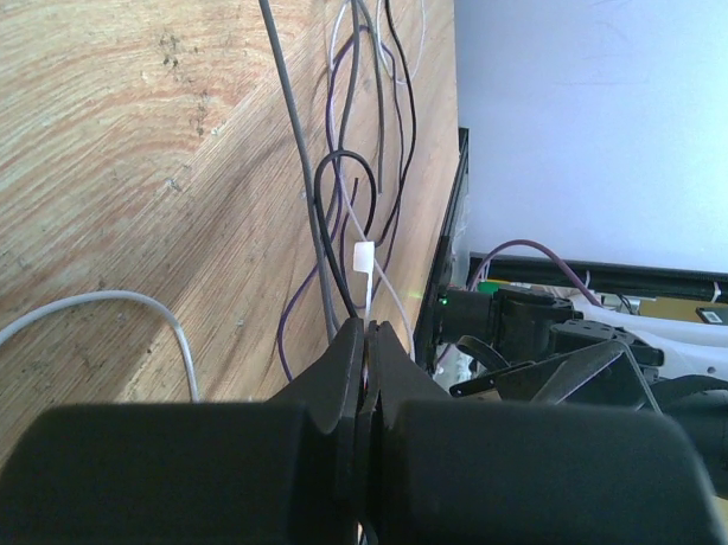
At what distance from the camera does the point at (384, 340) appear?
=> Around 11.9 centimeters
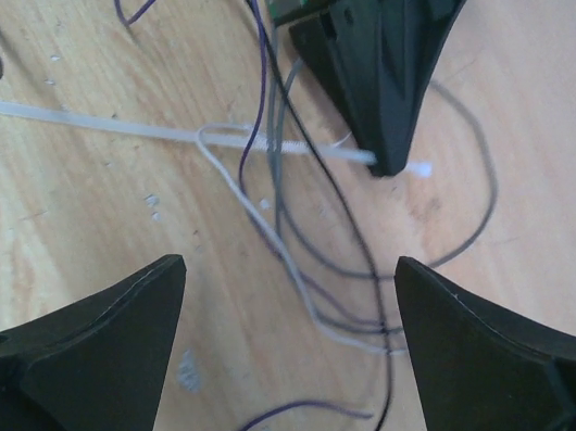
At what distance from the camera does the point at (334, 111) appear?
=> Around 25.2 centimeters
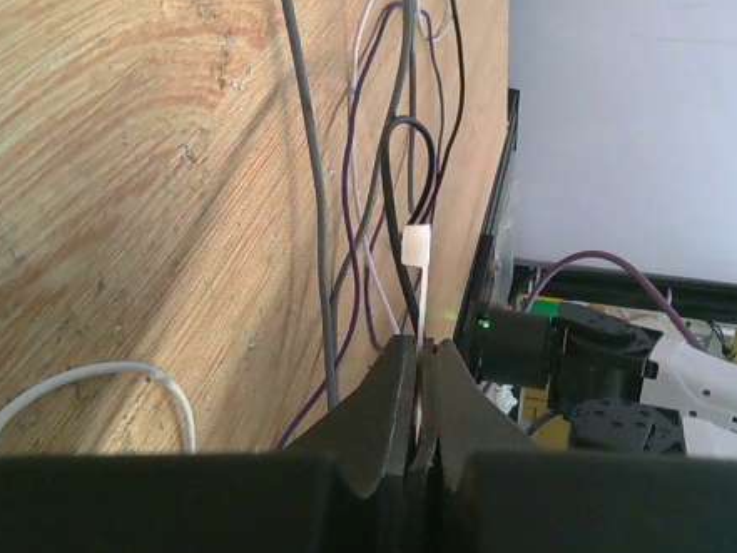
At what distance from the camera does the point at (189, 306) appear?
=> Around 14.8 centimeters
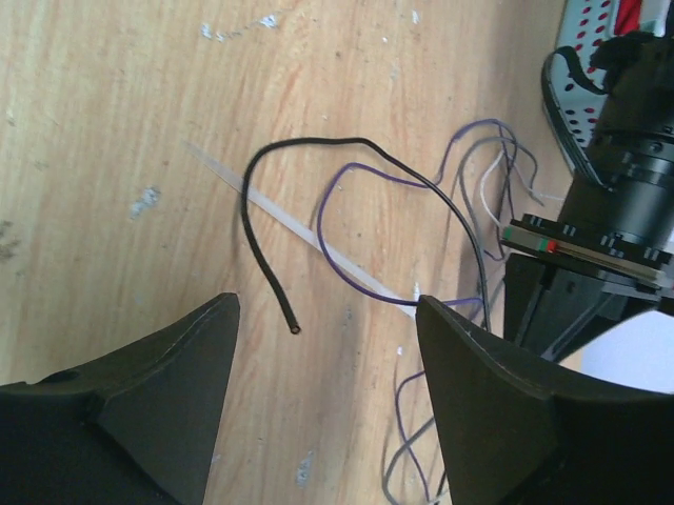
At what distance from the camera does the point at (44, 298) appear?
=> Around 11.4 centimeters
